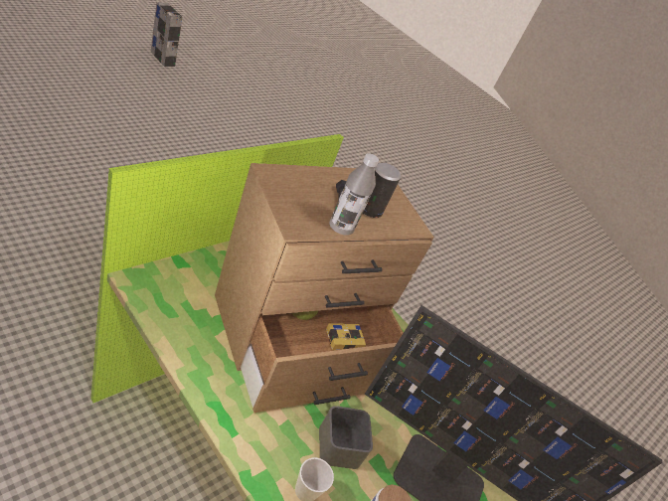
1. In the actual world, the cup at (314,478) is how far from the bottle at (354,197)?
67 centimeters
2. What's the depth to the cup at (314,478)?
131 centimeters
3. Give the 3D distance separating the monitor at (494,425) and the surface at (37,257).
201 centimeters
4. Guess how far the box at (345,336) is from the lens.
148 centimeters
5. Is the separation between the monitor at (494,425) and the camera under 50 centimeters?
no
